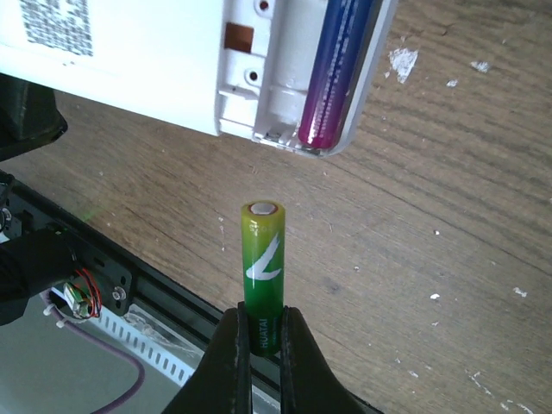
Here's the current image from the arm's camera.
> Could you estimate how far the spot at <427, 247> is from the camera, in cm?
It's 23.6 cm away.
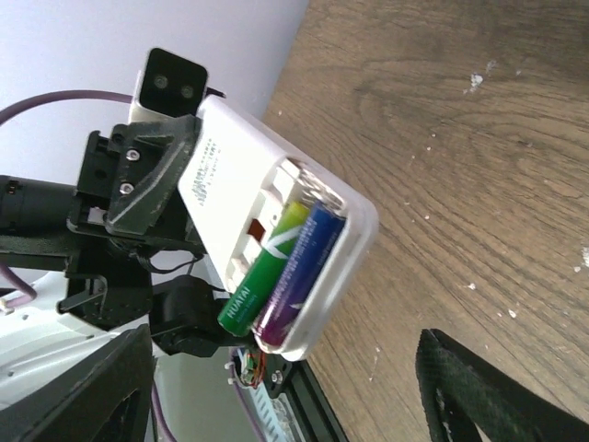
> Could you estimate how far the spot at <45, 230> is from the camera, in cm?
It's 25.4 cm away.
